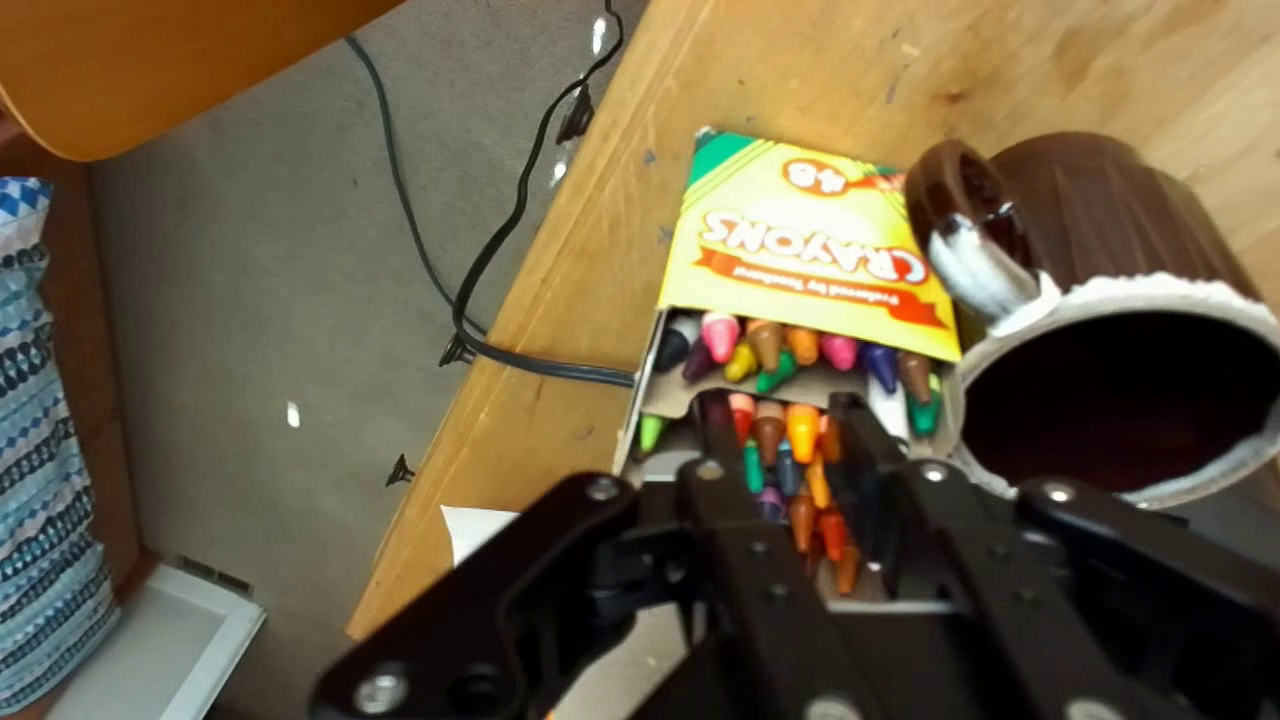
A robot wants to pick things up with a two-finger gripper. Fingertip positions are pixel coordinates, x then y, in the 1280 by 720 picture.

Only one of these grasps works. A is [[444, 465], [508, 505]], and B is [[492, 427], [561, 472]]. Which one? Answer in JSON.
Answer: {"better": "A", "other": "misses"}

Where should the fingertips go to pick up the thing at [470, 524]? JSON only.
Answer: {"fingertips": [[442, 483], [503, 513]]}

